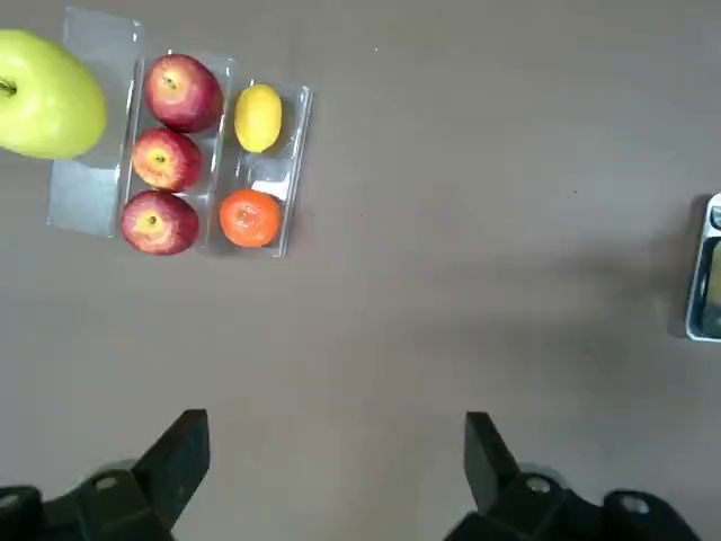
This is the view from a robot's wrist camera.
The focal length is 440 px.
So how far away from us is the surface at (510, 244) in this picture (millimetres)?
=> Close to 619 millimetres.
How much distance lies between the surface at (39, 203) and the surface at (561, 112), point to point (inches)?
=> Looks like 29.7 inches.
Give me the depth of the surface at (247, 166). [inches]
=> The depth is 23.9 inches.
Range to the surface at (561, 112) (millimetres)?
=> Maybe 594 millimetres.
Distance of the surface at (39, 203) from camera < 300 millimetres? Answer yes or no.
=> No.
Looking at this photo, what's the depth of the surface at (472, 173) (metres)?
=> Around 0.608 metres.
